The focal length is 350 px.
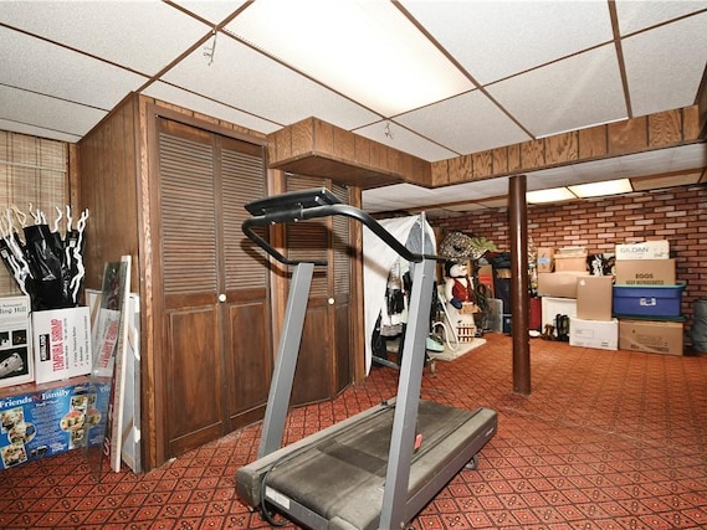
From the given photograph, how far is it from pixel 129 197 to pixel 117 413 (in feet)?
4.87

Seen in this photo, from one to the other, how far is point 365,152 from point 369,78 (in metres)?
1.08

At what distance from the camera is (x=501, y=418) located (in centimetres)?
316

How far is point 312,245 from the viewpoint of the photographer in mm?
3484

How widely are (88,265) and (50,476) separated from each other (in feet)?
5.24

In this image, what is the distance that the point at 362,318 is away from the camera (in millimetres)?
4125

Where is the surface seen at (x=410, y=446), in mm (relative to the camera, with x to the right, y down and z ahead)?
(260, 826, 1604)

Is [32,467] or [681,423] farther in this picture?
[681,423]

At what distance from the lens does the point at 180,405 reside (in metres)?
2.56

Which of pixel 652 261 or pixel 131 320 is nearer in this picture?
pixel 131 320

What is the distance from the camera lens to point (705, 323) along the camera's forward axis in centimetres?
507

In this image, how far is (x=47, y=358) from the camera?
8.83 feet

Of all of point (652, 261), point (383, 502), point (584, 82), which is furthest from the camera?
point (652, 261)

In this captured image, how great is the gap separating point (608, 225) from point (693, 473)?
15.8 ft

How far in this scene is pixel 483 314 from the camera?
22.8 ft

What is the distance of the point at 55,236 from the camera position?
282 centimetres

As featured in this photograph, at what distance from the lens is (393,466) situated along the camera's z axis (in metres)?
1.54

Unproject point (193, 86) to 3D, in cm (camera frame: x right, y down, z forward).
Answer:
(-105, -117, 230)

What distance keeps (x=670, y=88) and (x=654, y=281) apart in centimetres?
398

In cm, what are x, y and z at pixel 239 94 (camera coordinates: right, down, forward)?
(-78, -117, 241)

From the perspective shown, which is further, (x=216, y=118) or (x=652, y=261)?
(x=652, y=261)

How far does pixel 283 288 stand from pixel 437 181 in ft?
7.58

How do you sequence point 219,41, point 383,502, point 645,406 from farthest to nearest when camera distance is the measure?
point 645,406 → point 219,41 → point 383,502
